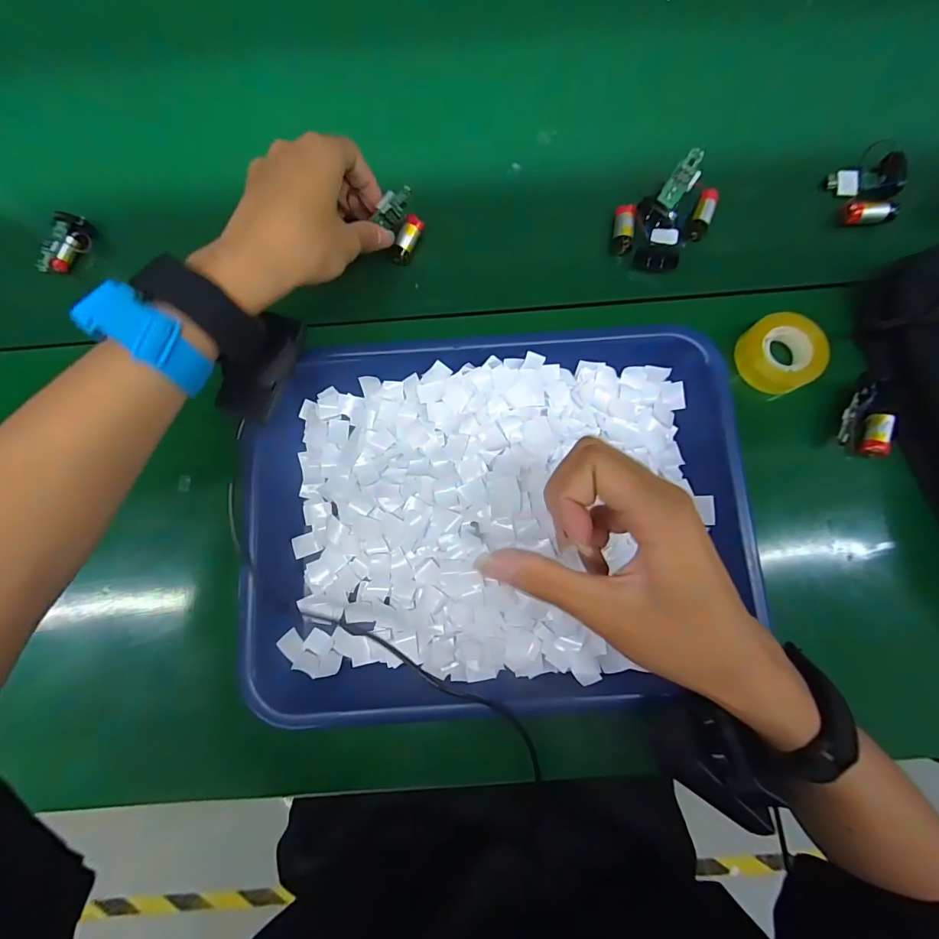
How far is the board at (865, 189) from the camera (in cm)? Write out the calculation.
Edges: (824, 189), (907, 160)
Physical size ≈ 7.1 cm
Size in the image = √((907 − 824)² + (189 − 160)²) = 88 px
Focal length ≈ 430 px
Depth = focal length × physical size ÷ size in the image = 430 × 7.1 ÷ 88 = 34.7 cm
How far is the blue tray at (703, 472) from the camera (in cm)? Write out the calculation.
Edges: (240, 533), (755, 536)
Physical size ≈ 36.3 cm
Size in the image = √((755 − 240)² + (536 − 533)²) = 515 px
Depth = focal length × physical size ÷ size in the image = 430 × 36.3 ÷ 515 = 30.3 cm
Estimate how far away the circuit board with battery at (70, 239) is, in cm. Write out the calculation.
Edges: (77, 215), (55, 273)
Physical size ≈ 5.1 cm
Size in the image = √((77 − 55)² + (273 − 215)²) = 62 px
Depth = focal length × physical size ÷ size in the image = 430 × 5.1 ÷ 62 = 35.4 cm
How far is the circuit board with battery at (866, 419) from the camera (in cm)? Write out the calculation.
Edges: (867, 381), (867, 457)
Physical size ≈ 5.6 cm
Size in the image = 457 − 381 = 76 px
Depth = focal length × physical size ÷ size in the image = 430 × 5.6 ÷ 76 = 31.7 cm
